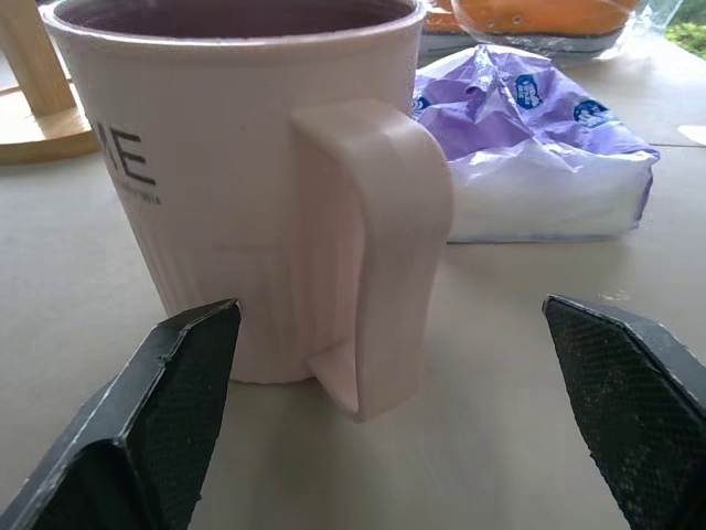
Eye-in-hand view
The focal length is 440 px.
how far away is the surface at [68, 35] from the camera in this shot
Use mm. Reply in plain English.
Answer:
The surface at [68, 35] sits 75 millimetres from the camera.
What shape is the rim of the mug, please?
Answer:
The rim of the mug is round.
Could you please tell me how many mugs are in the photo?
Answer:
One mug
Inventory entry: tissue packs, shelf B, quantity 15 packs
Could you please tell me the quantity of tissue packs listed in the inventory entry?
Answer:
15 packs
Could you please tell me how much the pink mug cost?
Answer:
I can't tell from the photo how much the mug cost.
At what distance from the camera does the handle near [375, 248] appear? Use mm. Reply in plain English.
Answer:
Relative to the camera, the handle near [375, 248] sits at a depth of 77 millimetres.
How far do you reckon the surface at [313, 65] is from the handle near [375, 248]? Use mm. Reply in plain English.
Answer:
The distance from the surface at [313, 65] to the handle near [375, 248] is 33 millimetres.
